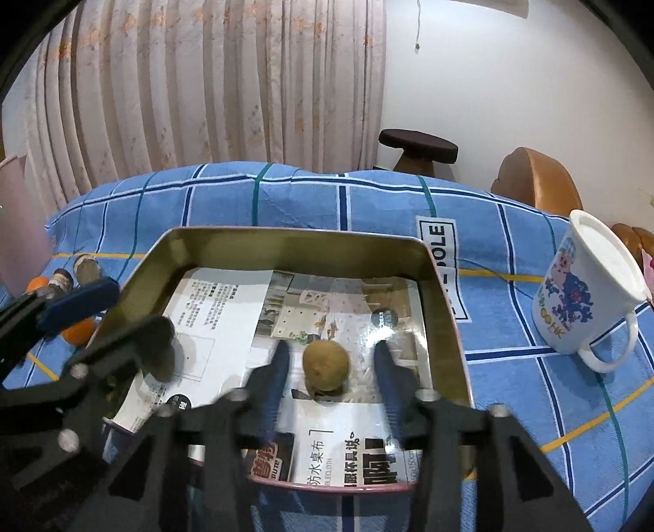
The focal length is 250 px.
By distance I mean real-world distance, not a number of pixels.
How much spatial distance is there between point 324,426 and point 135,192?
314 mm

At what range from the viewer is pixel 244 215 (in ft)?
0.68

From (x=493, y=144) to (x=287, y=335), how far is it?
91.93 inches

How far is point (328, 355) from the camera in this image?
0.403 feet

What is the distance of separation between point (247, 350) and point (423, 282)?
0.13 metres

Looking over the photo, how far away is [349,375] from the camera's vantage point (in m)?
0.14

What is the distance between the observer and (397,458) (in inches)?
3.94

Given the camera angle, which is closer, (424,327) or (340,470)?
(340,470)

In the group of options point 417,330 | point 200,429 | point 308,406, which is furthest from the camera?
point 417,330

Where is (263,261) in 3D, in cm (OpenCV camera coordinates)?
(-5.2, -1.6, 19.2)

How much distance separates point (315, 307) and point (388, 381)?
0.10 m

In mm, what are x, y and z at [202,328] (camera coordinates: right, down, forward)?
(-89, 33, 159)

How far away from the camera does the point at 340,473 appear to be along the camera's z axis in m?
0.10

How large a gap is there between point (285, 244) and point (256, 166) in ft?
0.37

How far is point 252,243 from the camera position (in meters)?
0.18

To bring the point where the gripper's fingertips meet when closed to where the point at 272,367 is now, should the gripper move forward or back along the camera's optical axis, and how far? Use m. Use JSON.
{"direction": "back", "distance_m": 0.033}

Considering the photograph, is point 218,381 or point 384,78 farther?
point 384,78

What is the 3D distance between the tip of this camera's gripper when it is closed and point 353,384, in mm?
27

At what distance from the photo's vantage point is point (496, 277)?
191 mm

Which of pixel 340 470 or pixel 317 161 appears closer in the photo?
pixel 340 470

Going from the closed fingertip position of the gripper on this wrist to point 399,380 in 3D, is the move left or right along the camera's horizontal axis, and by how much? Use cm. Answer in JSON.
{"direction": "right", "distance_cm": 2.5}

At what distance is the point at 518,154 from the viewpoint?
938 millimetres

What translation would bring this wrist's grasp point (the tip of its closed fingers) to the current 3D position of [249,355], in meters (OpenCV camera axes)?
(-0.051, 0.009, 0.018)

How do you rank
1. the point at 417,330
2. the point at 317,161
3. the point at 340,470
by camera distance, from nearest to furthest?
the point at 340,470 < the point at 417,330 < the point at 317,161

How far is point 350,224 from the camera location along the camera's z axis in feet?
0.66

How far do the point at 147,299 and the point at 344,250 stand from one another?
15.2cm

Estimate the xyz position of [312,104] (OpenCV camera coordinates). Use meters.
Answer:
(-0.106, -1.125, 1.302)
